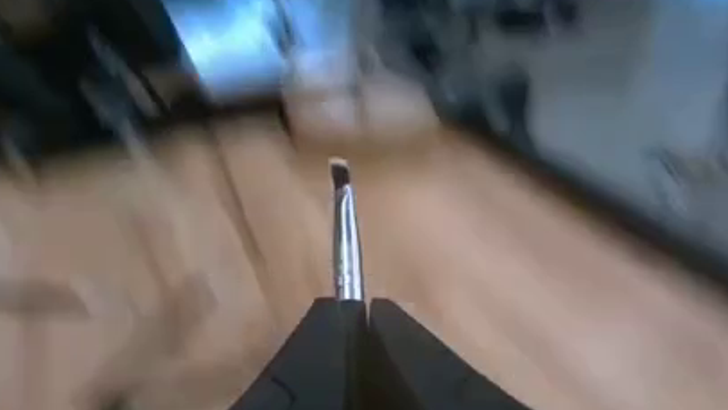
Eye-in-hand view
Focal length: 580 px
Which is closer to where the photo was taken from, the point at <456, 22> or the point at <366, 251>?
point at <366, 251>
Looking at this photo, is the point at <538, 384> or the point at <569, 274> farther from where the picture was taken?
point at <569, 274>
ok so the point at <592, 244> and the point at <316, 145>, which one is further away from the camera in this shot
point at <316, 145>
Please tell me the depth of the point at <235, 269> as seen from the camera. [cm] Roughly is fine. Just the number.
38
The point at <592, 244> from the point at <456, 22>, distance in cm? Roughly is fine. Just the number.
299
